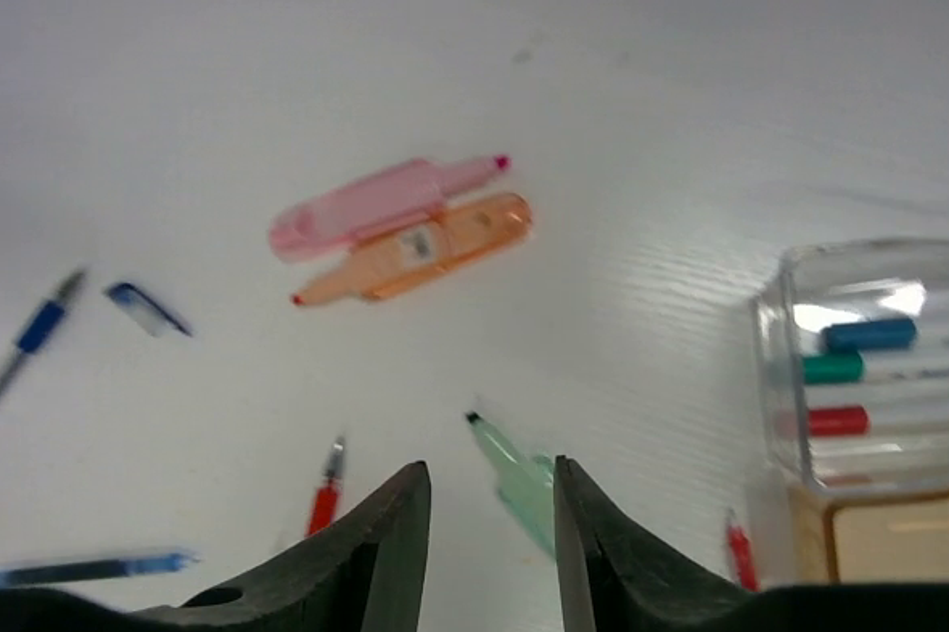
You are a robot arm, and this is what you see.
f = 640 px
Query: which way does the blue cap @ 887,333 need to move to get to the blue pen @ 50,312? left or right? Format: JSON
Result: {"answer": "left"}
Query: Left or right: which way does the blue pen @ 50,312 travel to reach the red cap @ 829,422 in this shot? Format: JSON
Result: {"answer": "right"}
Query: If the gripper's fingertips can go 9 cm, is the orange highlighter @ 401,261 too far away to reach in a straight line? Format: JSON
Result: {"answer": true}
Query: Does a forward translation of 20 cm carry the gripper's fingertips past the point level with the blue cap @ 887,333? Format: JSON
Result: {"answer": true}
Query: Image-space vertical direction of the red cap @ 829,422 relative to the blue pen @ 50,312: up or down? Format: JSON
Result: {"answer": "down"}
